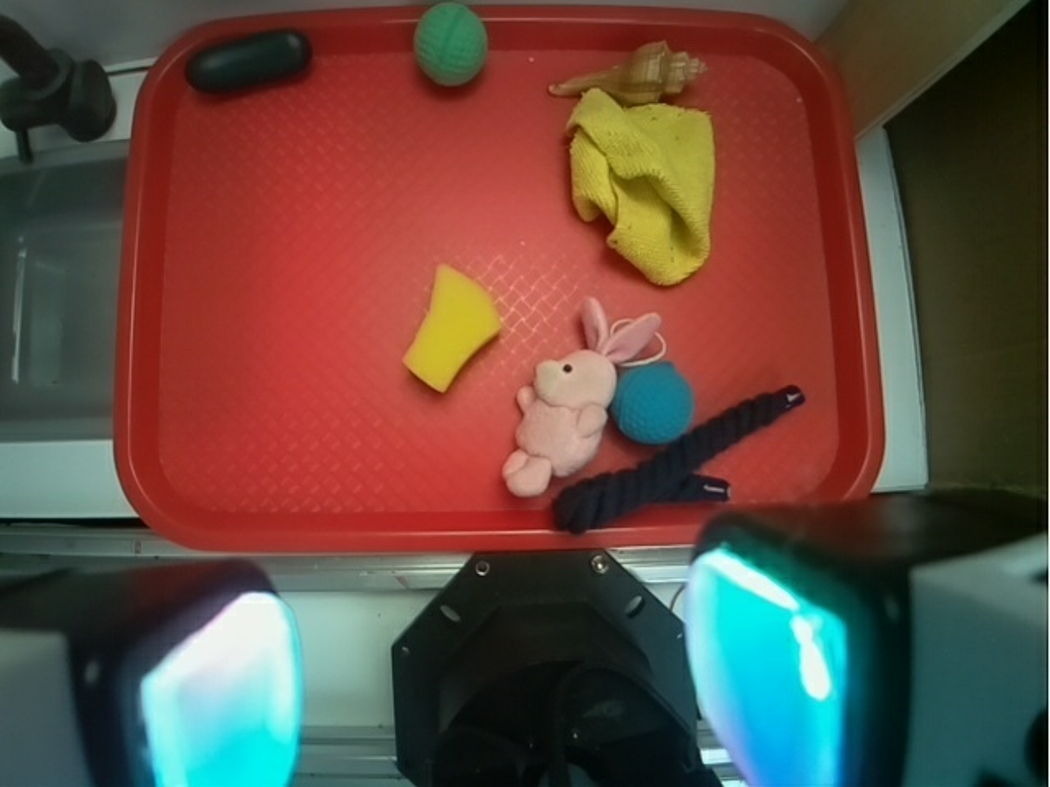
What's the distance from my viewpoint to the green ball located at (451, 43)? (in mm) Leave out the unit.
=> 282
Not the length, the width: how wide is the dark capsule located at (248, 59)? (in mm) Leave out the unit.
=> 27
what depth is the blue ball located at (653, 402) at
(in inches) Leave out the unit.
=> 10.6
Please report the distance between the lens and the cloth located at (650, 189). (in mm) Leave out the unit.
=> 286
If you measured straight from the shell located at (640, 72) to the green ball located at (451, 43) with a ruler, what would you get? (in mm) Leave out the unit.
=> 104
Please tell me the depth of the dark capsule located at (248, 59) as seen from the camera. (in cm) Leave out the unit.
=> 28.8
